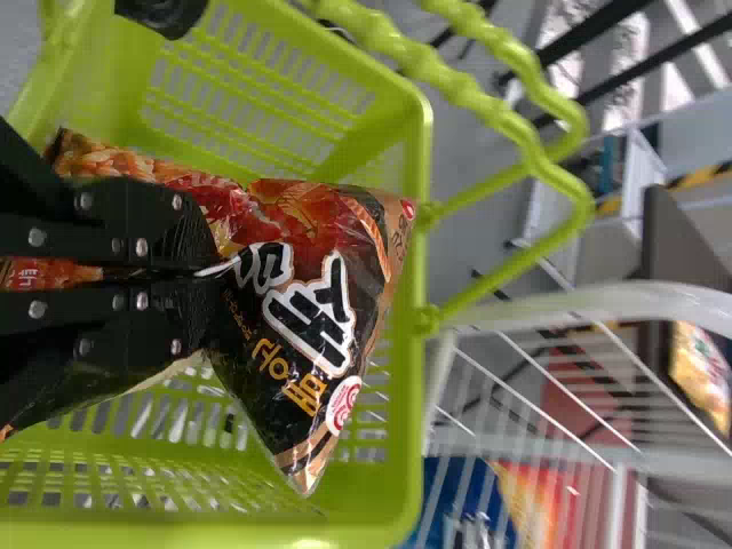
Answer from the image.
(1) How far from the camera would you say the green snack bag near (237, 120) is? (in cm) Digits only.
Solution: no green snack bag visible
(2) depth of the spot at pixel (446, 508)
(in cm) Digits only.
Solution: 38.6
(3) is the camera less than 50 centimeters away from the basket walls near (402, 458)
Return a boolean.
Solution: true
